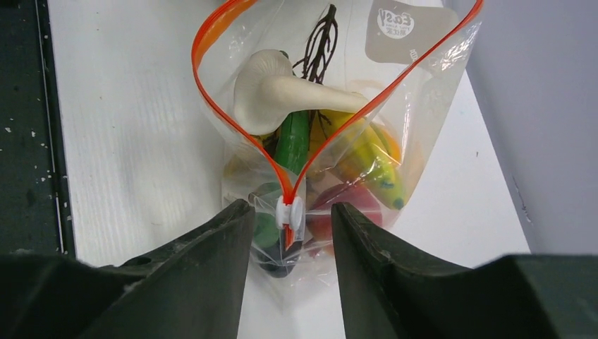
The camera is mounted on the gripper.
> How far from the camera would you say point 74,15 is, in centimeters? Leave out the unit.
27.8
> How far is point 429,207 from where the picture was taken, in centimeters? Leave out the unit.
46.3
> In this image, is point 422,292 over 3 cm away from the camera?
yes
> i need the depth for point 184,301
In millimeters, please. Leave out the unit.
62
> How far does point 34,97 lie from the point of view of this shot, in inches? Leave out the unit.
9.7
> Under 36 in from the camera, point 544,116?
yes
